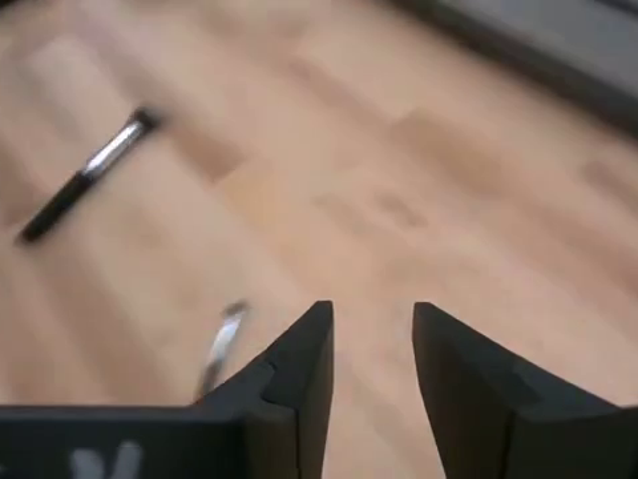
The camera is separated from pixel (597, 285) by 238 mm.
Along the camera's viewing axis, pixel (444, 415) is 82 mm out.
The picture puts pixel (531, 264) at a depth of 250 mm.
